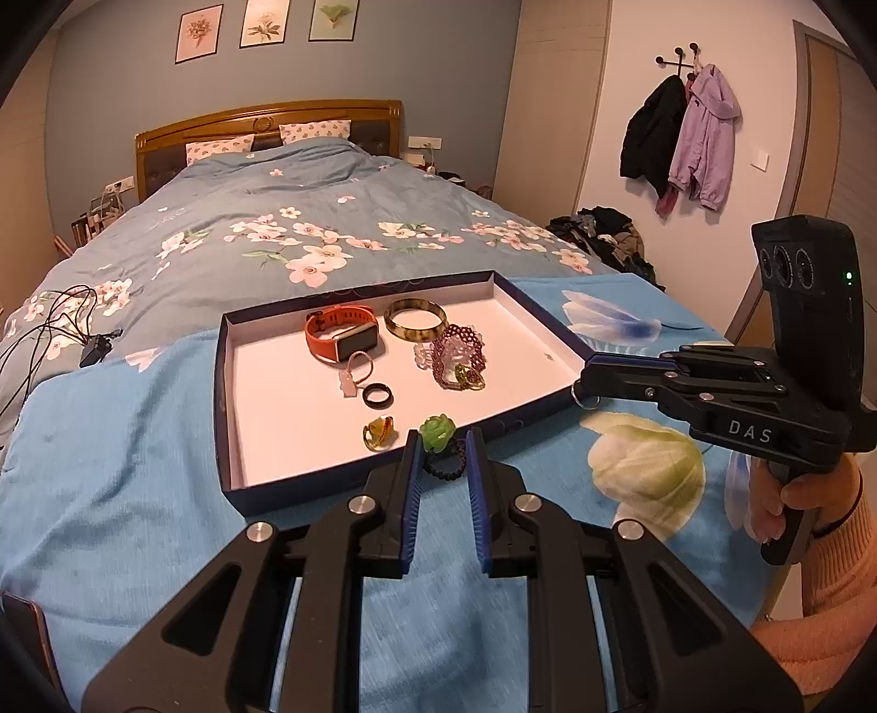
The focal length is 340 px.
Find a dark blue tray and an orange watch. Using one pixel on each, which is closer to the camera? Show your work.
Dark blue tray: pixel (320, 486), depth ≈ 16.9 cm
Orange watch: pixel (343, 338), depth ≈ 26.0 cm
Comparison: 16.9 < 26.0
Closer to the camera: dark blue tray
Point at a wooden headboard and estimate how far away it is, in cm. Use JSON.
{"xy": [263, 121], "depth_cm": 145.7}
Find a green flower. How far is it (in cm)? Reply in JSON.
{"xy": [437, 431], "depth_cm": 12.7}
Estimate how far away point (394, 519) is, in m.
0.075
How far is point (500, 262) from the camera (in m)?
0.697
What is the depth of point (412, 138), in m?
2.024
